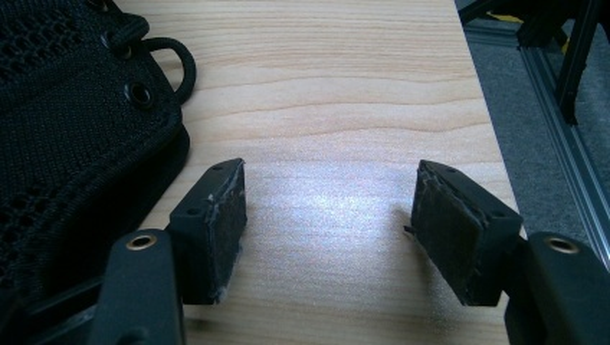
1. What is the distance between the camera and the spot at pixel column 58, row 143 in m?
approx. 0.081 m
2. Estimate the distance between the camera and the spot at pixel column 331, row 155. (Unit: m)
approx. 0.125 m
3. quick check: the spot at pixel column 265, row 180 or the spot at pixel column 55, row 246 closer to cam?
the spot at pixel column 55, row 246
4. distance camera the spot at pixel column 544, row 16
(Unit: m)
approx. 1.028 m
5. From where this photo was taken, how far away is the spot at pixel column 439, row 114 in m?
approx. 0.136 m
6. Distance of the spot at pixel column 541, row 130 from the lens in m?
approx. 0.921 m
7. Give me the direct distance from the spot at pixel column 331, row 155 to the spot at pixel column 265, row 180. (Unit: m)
approx. 0.028 m
